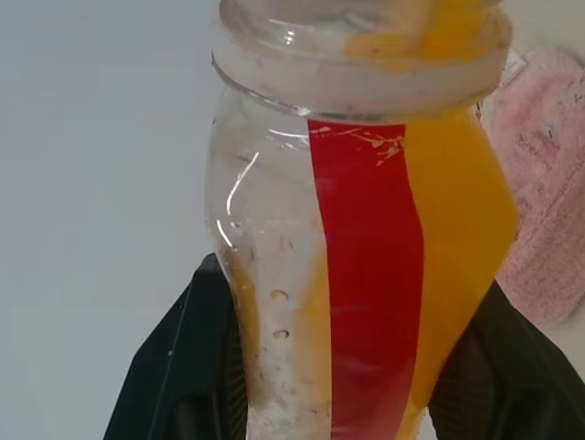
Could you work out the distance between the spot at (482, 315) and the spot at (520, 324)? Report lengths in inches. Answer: Looks like 0.2 inches.
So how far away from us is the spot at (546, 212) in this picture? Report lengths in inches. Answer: 11.5 inches or so.
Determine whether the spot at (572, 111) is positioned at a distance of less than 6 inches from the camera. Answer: no
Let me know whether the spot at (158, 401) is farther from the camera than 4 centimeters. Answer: yes
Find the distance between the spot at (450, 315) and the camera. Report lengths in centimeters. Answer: It's 6.5 centimeters away.
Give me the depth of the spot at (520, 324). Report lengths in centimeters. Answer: Roughly 6.7 centimeters.
